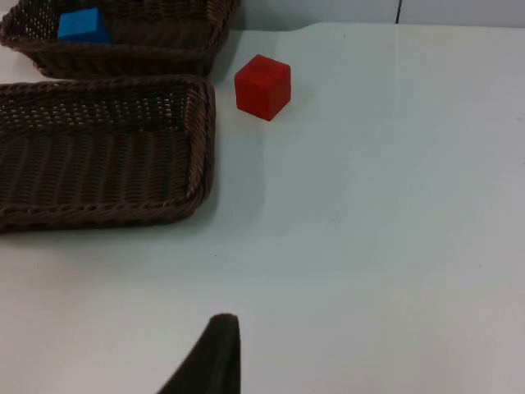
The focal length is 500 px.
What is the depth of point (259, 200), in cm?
51.3
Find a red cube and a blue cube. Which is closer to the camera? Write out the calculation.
Red cube: pixel (263, 82), depth ≈ 56.2 cm
Blue cube: pixel (79, 26), depth ≈ 62.3 cm
Compare the depths: 56.2 < 62.3
Closer to the camera: red cube
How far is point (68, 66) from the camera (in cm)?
63.4
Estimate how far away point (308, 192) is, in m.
0.52
